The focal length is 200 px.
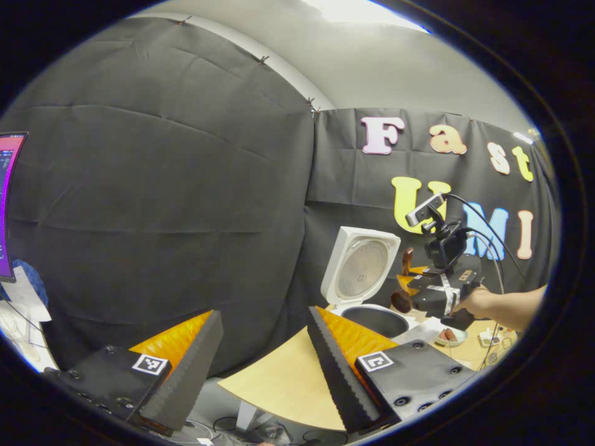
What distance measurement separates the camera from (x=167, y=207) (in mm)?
535

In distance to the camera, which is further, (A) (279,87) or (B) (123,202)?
(A) (279,87)

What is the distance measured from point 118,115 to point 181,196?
39.5cm

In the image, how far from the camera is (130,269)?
1.410ft

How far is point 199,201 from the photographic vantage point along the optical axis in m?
0.65

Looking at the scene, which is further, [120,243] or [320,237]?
[320,237]

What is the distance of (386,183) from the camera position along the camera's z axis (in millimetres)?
1120

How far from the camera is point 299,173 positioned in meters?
1.28

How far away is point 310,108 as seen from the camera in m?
1.47

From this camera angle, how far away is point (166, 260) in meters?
0.55

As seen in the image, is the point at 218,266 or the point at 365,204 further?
the point at 365,204

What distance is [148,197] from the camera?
46.9cm

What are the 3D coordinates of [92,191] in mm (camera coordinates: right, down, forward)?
(-530, -101, 300)

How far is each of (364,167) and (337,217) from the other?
0.42 metres

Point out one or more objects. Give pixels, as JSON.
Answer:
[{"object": "wooden table", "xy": [284, 384]}, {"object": "small plate", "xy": [449, 336]}]

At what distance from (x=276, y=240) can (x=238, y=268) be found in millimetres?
305

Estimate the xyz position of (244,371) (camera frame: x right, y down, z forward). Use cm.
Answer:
(-10.9, 43.0, 35.2)

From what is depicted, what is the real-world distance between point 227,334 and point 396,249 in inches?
35.49
